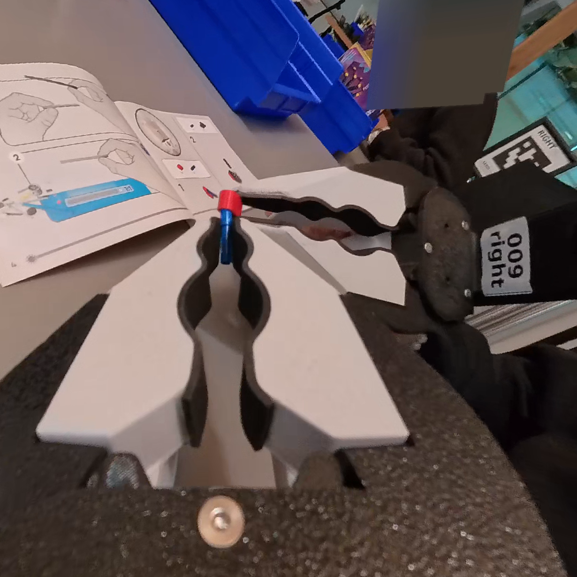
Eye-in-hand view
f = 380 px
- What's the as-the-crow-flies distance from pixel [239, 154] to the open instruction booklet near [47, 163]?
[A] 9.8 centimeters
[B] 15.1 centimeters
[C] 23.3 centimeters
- C
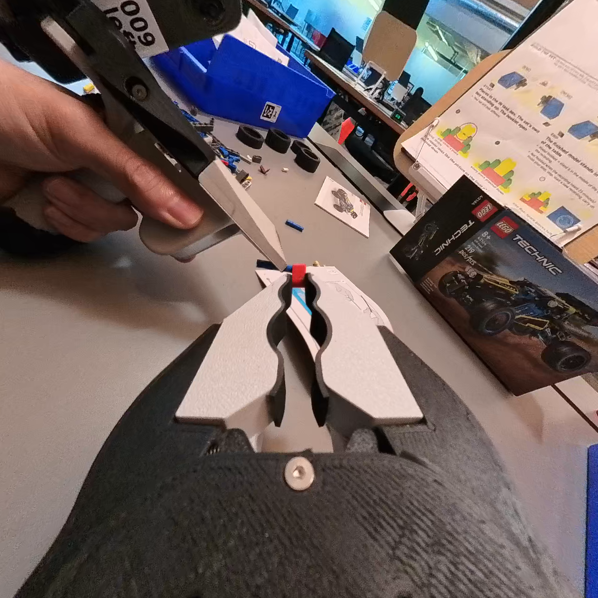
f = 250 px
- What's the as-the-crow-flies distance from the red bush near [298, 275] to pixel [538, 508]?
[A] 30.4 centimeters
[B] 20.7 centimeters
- A
